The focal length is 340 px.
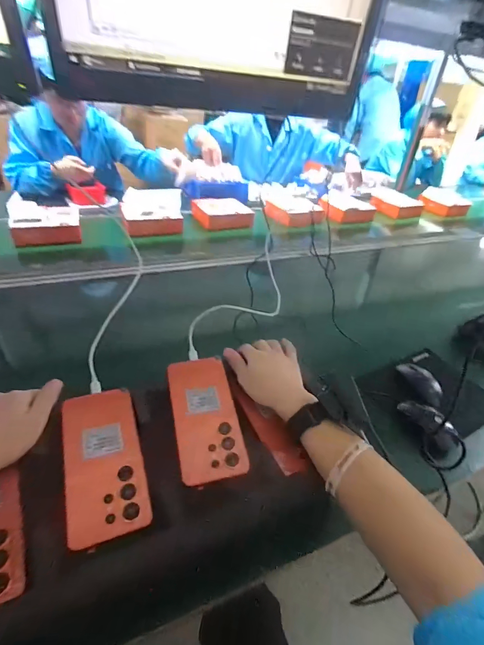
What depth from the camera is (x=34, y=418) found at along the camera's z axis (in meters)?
0.379

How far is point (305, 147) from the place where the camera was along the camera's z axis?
179.8cm

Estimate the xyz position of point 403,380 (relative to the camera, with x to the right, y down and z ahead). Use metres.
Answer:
(0.326, 0.119, 0.665)

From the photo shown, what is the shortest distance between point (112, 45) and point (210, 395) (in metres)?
0.393

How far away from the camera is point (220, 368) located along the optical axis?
18.48 inches

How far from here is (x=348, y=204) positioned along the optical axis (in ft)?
5.081

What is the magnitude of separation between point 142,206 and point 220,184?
382 millimetres

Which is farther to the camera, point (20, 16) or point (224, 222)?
point (224, 222)

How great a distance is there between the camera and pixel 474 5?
901 mm

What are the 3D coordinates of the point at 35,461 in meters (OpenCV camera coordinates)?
(-0.223, 0.152, 0.363)

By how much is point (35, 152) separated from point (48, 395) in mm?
1385

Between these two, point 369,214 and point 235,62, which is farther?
point 369,214

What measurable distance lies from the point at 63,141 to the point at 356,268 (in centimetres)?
155.1

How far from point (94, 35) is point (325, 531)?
606 mm

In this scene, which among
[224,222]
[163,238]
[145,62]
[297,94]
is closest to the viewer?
[145,62]

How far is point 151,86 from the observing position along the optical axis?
1.322 feet

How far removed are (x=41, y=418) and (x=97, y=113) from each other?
141.1cm

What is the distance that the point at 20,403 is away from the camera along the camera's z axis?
382mm

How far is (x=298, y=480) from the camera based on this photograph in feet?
1.322

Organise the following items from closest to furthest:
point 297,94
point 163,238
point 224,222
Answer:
point 297,94, point 163,238, point 224,222

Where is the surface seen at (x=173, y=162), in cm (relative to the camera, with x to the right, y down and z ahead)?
(-23.8, -55.9, 124.2)

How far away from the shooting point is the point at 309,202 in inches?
64.86
